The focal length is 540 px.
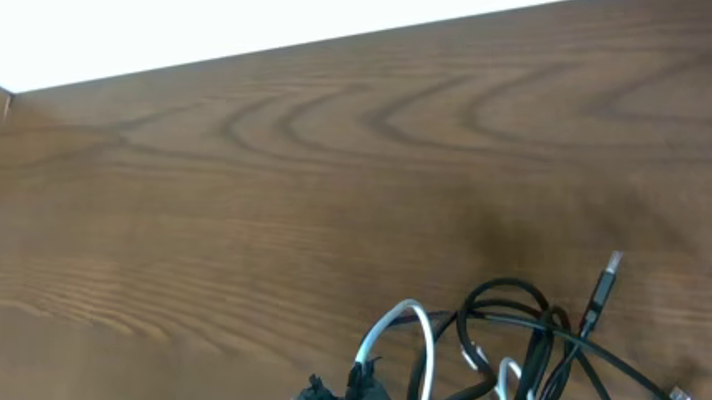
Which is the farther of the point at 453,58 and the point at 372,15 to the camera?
the point at 372,15

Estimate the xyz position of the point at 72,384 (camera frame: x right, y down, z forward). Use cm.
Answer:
(-34.0, 22.0, 61.2)

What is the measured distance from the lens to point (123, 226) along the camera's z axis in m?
0.662

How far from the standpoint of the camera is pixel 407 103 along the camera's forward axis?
530 mm

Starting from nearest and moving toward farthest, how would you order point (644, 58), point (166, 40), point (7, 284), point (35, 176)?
point (644, 58), point (166, 40), point (7, 284), point (35, 176)

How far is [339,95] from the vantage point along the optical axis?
57.2cm

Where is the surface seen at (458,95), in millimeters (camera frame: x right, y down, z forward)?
(93, -95, 507)

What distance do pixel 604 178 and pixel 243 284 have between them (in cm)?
34.6

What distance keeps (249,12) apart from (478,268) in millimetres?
362

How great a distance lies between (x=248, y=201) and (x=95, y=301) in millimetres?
247

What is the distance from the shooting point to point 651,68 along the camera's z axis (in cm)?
43.8

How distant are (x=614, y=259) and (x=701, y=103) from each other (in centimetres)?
13.2

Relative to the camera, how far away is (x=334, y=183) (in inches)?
21.12

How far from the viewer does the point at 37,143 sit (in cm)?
81.8

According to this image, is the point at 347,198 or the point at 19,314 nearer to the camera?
the point at 347,198

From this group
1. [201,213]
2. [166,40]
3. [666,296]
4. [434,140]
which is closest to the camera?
[666,296]

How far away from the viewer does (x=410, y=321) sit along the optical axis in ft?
1.494

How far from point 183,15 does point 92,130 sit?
0.860 ft

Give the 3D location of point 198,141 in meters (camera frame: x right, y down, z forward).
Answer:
(-0.191, -0.070, 0.648)

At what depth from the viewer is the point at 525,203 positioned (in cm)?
44.5

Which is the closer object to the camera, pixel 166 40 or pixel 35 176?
pixel 166 40

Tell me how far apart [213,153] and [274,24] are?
0.529ft

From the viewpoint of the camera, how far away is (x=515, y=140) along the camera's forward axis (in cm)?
46.8
